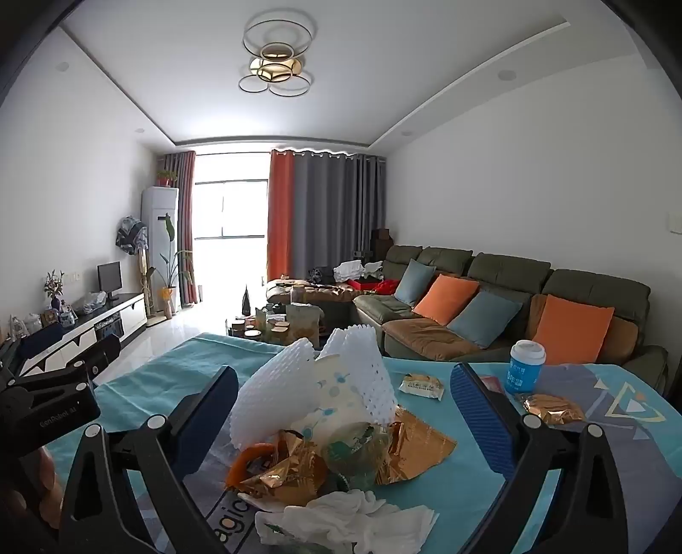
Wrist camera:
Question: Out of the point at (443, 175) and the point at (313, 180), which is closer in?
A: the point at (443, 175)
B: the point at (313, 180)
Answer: A: the point at (443, 175)

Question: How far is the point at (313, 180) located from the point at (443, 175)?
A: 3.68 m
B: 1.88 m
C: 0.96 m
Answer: B: 1.88 m

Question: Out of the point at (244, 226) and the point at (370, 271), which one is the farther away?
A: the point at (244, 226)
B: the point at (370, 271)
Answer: A: the point at (244, 226)

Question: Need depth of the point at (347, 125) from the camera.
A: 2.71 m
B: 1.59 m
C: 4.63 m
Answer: A: 2.71 m

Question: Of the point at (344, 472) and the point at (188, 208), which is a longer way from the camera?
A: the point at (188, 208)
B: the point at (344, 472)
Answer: A: the point at (188, 208)

